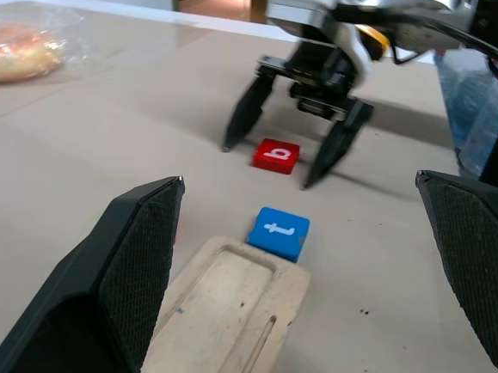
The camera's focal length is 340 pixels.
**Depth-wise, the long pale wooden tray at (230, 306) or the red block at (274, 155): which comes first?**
long pale wooden tray

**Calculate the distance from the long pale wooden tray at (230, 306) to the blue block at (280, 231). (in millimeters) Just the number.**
51

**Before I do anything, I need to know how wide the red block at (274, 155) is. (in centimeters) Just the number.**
3.1

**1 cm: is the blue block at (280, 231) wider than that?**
yes

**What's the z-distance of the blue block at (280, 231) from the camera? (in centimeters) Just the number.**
19.1

